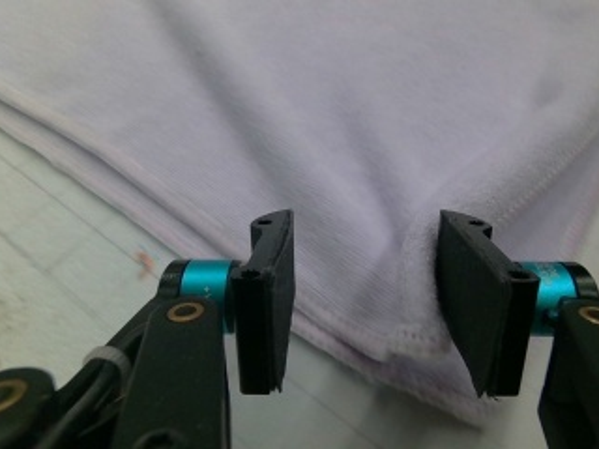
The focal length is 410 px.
**Question:** I want to know how far the surface at (x=358, y=236) is from the camera. A rough figure will do.
**Answer:** 142 mm.

**Question:** Find the distance between the surface at (x=588, y=113) and the camera. A rough figure will do.
**Answer:** 164 mm.

**Question:** What's the depth of the surface at (x=350, y=189) in this frame? A rough figure will do.
**Answer:** 153 mm.

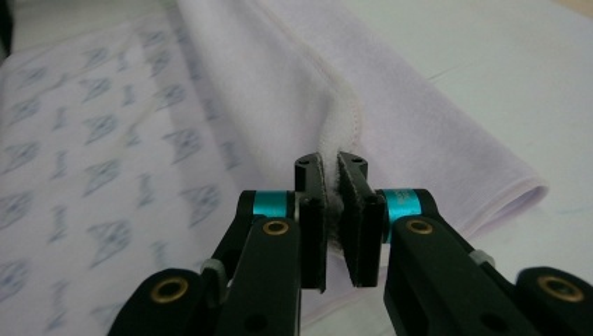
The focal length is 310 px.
**Question:** I want to know how far the surface at (x=389, y=226) is from the camera. A rough figure will do.
**Answer:** 79 mm.

**Question:** Find the distance between the surface at (x=109, y=17) and the camera. A rough figure will do.
**Answer:** 345 mm.

**Question:** What's the depth of the surface at (x=31, y=192) in this frame? A rough figure will do.
**Answer:** 212 mm.

